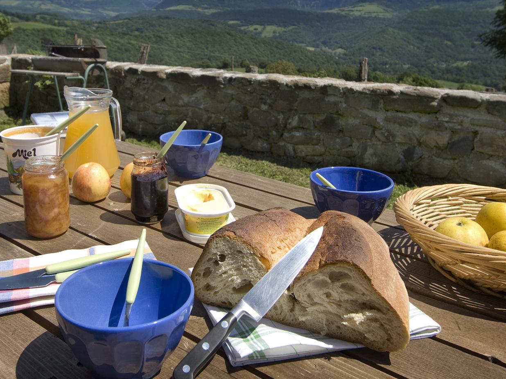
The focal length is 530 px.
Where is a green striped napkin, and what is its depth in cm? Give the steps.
Position in the image: (297, 339)
Endpoints: (226, 341), (440, 330)
Size in pixels = √((440 − 226)² + (341 − 330)²) = 214 px
Real size ≈ 22.8 cm
Depth = focal length × real size / size in pixels = 530 × 22.8 / 214 = 56.5 cm
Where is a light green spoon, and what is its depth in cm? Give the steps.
Position in the image: (134, 277)
Endpoints: (125, 325), (143, 227)
Size in pixels = √((143 − 125)² + (325 − 227)²) = 100 px
Real size ≈ 10.0 cm
Depth = focal length × real size / size in pixels = 530 × 10.0 / 100 = 53.0 cm
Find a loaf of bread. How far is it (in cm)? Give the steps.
Position in the image: (322, 283)
Endpoints: (206, 244), (407, 305)
Size in pixels = √((407 − 206)² + (305 − 244)²) = 210 px
Real size ≈ 23.1 cm
Depth = focal length × real size / size in pixels = 530 × 23.1 / 210 = 58.3 cm
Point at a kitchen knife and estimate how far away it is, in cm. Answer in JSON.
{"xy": [42, 273], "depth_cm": 66.9}
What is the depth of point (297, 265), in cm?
55.7
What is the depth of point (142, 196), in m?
0.854
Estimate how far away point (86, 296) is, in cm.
55.2
